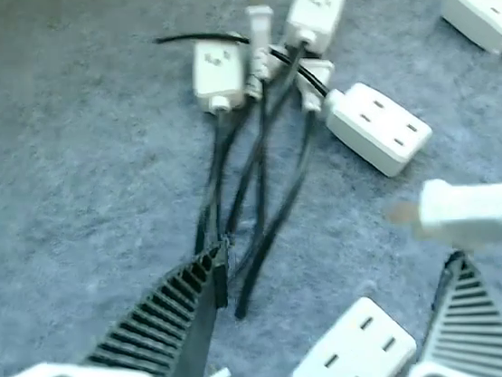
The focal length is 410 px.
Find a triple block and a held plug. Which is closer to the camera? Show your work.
Triple block: pixel (378, 127), depth ~ 20.7 cm
Held plug: pixel (476, 213), depth ~ 9.2 cm
Compare the depths: 9.2 < 20.7
Answer: held plug
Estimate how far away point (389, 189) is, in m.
0.212
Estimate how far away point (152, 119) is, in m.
0.251
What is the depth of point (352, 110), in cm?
21.1
